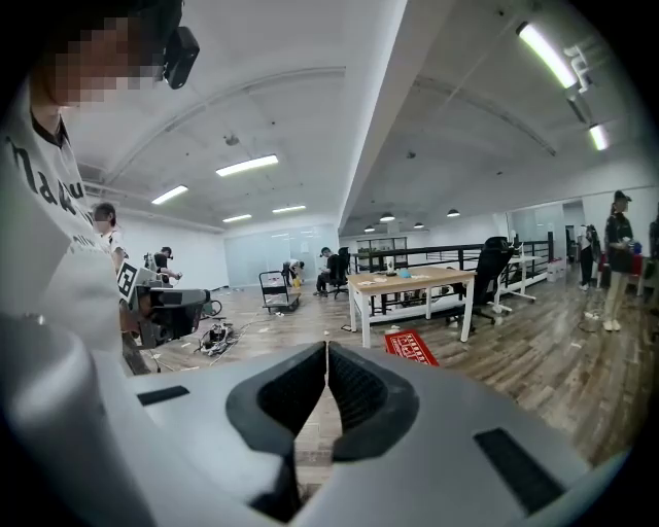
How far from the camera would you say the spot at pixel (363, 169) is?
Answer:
The spot at pixel (363, 169) sits about 1.89 m away.
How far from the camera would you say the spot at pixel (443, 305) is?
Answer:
The spot at pixel (443, 305) sits about 2.12 m away.
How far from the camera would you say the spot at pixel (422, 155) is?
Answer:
The spot at pixel (422, 155) sits about 3.17 m away.
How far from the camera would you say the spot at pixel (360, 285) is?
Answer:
The spot at pixel (360, 285) sits about 1.27 m away.
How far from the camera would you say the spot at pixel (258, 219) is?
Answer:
The spot at pixel (258, 219) sits about 5.82 m away.
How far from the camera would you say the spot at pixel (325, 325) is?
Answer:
The spot at pixel (325, 325) sits about 2.23 m away.
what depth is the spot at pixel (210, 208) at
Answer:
Estimated at 5.35 m.
